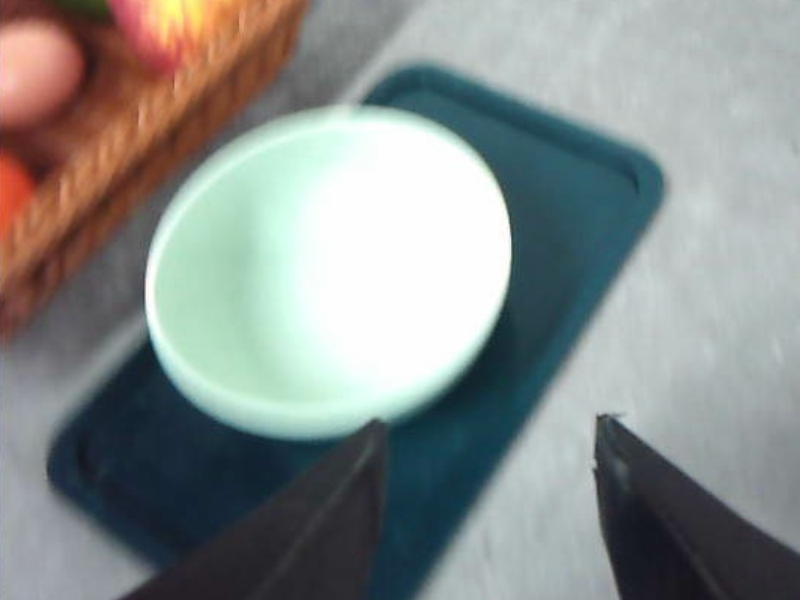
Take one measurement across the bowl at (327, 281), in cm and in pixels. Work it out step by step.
Real span ≈ 12.8 cm
Edges: (147, 287), (509, 259)
Apparent span = sqrt((509 - 147)^2 + (287 - 259)^2) = 363 px
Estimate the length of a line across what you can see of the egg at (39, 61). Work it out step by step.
Real span ≈ 5.2 cm
Edges: (39, 20), (39, 122)
Apparent span = 122 - 20 = 102 px
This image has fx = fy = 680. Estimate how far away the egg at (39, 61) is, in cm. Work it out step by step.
Depth = focal length * real span / apparent span = 680 * 5.2 / 102 = 34.7 cm
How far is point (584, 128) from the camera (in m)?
0.335
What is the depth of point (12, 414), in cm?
29.0
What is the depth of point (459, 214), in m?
0.271
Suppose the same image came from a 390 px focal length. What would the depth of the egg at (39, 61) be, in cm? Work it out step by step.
Depth = focal length * real span / apparent span = 390 * 5.2 / 102 = 19.9 cm
